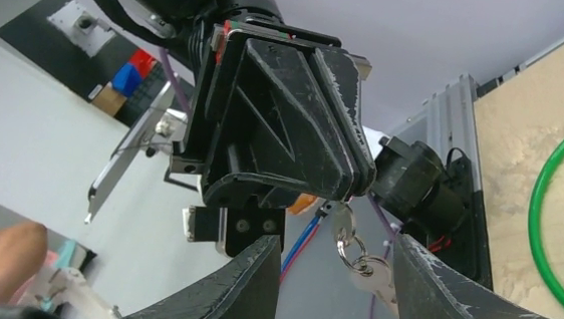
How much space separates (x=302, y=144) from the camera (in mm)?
165

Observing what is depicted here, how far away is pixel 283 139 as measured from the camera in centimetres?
18.0

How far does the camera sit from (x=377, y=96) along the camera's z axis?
79.9cm

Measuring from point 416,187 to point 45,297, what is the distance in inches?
38.20

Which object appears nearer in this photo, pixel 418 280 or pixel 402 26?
pixel 418 280

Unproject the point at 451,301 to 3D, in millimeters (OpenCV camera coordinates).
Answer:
(33, 28, 81)

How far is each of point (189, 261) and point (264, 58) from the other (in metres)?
2.699

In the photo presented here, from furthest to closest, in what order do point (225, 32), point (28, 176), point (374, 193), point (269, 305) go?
point (28, 176), point (374, 193), point (225, 32), point (269, 305)

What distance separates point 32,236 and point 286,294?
708 mm

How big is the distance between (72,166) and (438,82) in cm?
242.3

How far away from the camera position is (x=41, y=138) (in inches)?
104.54

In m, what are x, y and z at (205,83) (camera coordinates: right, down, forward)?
(-0.035, -0.036, 0.214)

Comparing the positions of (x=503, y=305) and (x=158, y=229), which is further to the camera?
(x=158, y=229)

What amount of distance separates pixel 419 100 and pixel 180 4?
615 mm

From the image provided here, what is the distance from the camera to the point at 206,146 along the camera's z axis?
0.238m

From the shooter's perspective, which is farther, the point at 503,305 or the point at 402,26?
the point at 402,26

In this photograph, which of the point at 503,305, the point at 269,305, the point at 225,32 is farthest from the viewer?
the point at 225,32

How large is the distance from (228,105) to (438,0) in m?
0.557

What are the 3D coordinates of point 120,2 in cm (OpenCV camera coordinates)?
(-9.9, -9.7, 28.7)

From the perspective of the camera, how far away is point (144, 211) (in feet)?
8.970

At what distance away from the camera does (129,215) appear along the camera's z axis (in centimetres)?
268.0

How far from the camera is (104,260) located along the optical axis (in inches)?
99.11

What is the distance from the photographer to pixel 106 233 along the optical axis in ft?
8.463
